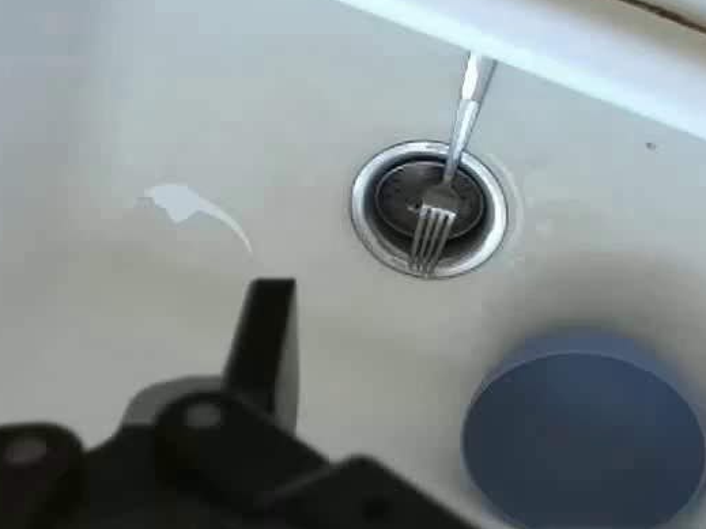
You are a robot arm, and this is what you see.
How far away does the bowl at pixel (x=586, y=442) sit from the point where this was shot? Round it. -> Roughly 75 cm from the viewpoint.
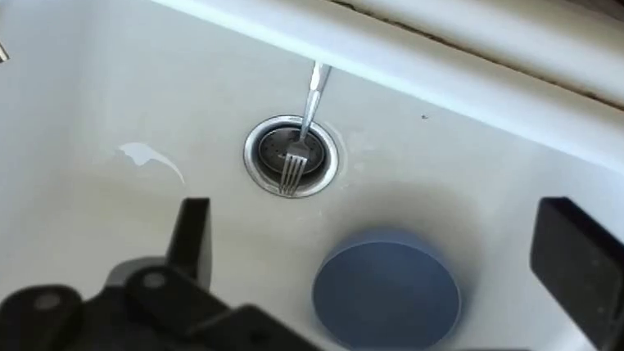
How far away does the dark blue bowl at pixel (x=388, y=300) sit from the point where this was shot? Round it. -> Roughly 76 cm from the viewpoint.
